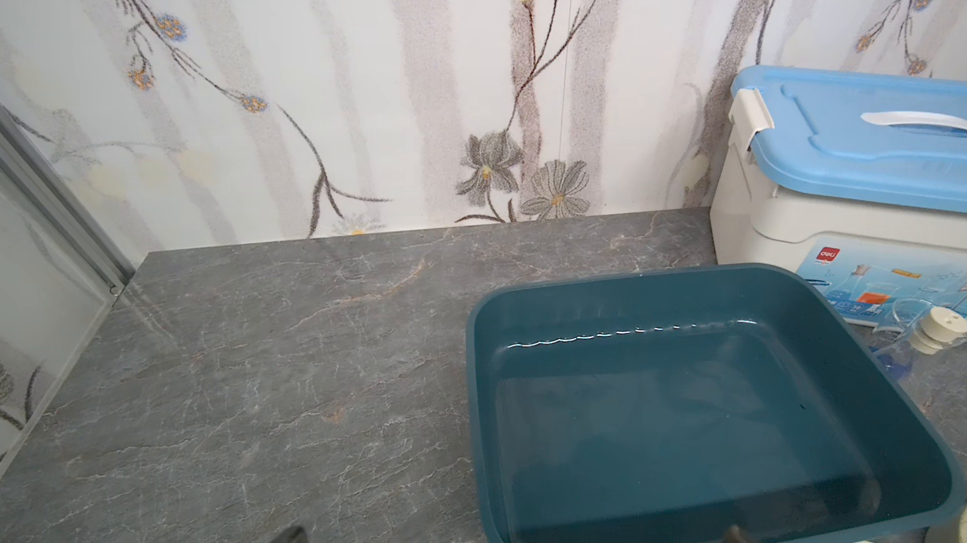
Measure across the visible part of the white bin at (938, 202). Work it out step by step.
Physical size ≈ 24.1 cm
Edge pixels: (899, 298), (916, 79)
Size in the image = √((916 − 899)² + (298 − 79)²) = 220 px
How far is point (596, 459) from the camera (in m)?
0.367
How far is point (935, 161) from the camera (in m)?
0.366
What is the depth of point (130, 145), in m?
0.471
